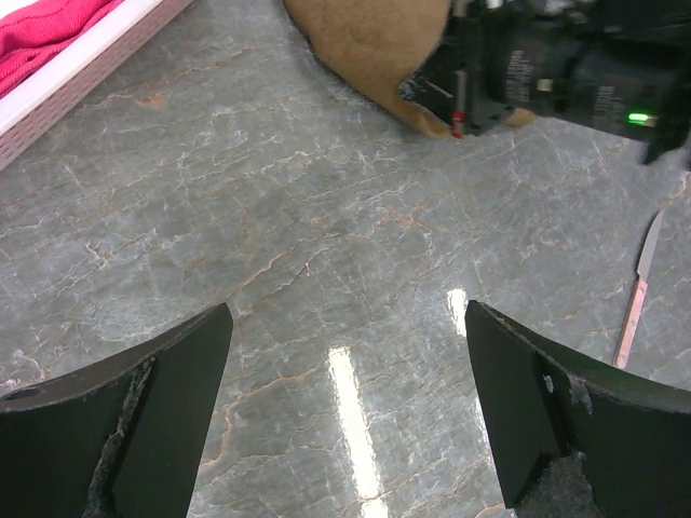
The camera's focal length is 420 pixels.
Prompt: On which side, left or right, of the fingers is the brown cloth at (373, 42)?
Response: right

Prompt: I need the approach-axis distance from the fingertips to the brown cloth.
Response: About 33.1 centimeters along the axis.

